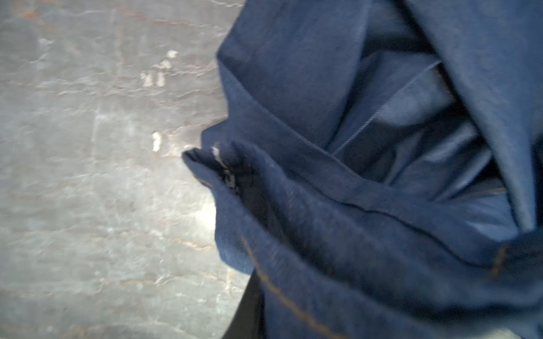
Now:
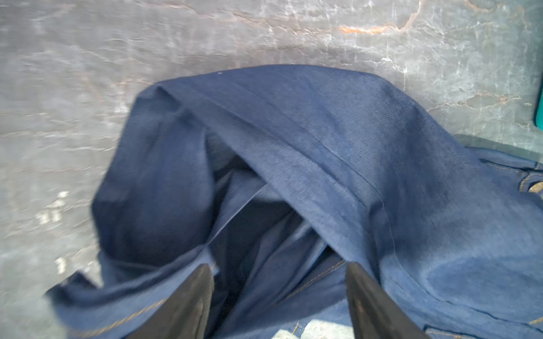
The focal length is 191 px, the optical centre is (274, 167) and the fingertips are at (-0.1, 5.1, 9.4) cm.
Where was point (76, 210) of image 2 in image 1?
[182, 77]
